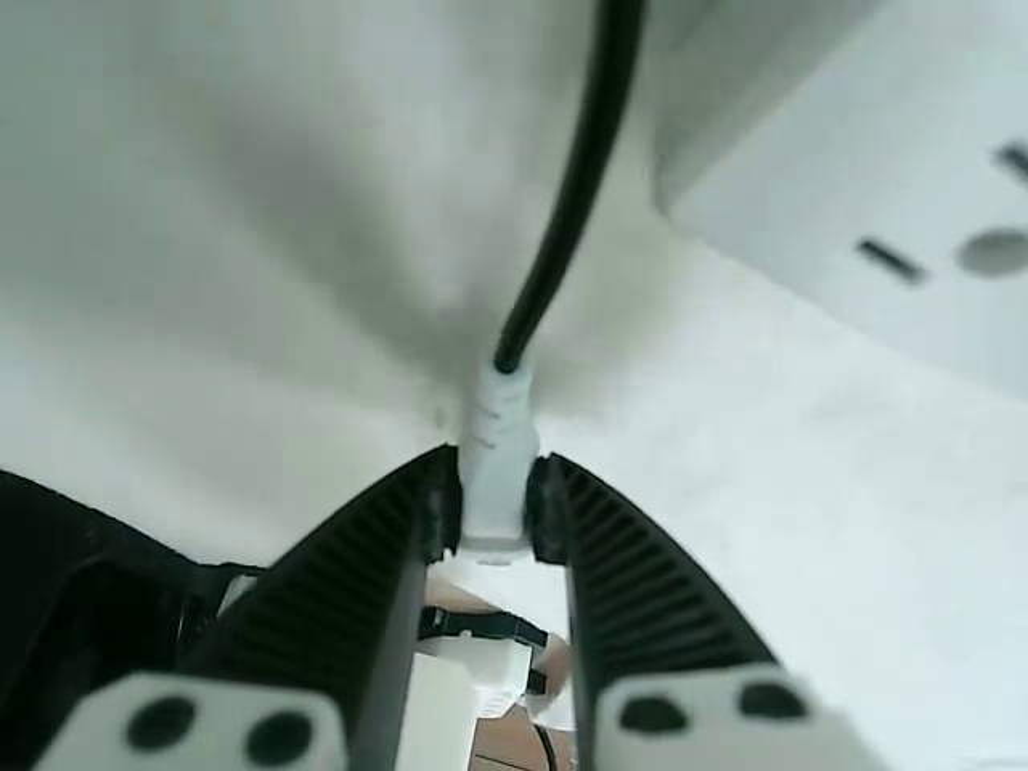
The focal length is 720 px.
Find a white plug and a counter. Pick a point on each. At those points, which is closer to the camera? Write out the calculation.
White plug: pixel (493, 439), depth ≈ 11.9 cm
Counter: pixel (193, 193), depth ≈ 9.6 cm
Compare the depths: 9.6 < 11.9
Answer: counter
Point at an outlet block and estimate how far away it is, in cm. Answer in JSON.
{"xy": [868, 193], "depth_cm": 5.7}
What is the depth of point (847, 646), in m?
0.190
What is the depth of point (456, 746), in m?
0.207
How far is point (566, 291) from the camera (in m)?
0.100
